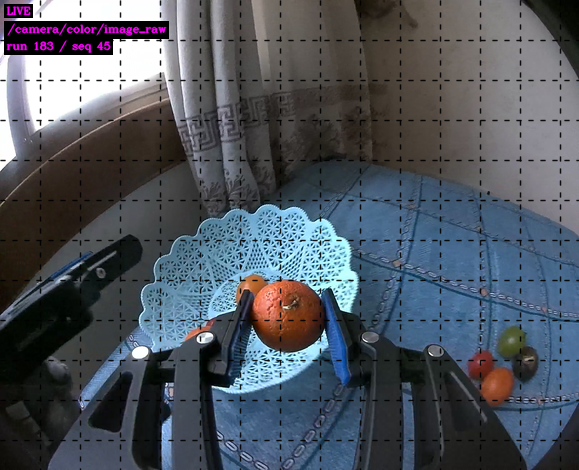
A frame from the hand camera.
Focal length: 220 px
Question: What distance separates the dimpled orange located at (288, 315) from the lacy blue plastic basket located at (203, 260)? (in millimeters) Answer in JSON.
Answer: {"value_mm": 200}

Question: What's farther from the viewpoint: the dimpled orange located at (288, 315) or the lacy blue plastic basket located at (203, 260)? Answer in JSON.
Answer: {"value": "lacy blue plastic basket"}

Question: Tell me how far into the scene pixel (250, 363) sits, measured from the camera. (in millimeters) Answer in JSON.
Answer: {"value_mm": 173}

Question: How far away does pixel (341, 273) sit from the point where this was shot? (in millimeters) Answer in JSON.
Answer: {"value_mm": 200}

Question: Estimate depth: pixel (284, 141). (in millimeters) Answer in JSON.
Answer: {"value_mm": 399}

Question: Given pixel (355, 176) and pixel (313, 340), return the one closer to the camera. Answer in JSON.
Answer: {"value": "pixel (313, 340)"}

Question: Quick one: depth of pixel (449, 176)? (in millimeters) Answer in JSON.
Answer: {"value_mm": 834}

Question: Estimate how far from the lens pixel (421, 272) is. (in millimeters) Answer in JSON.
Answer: {"value_mm": 228}

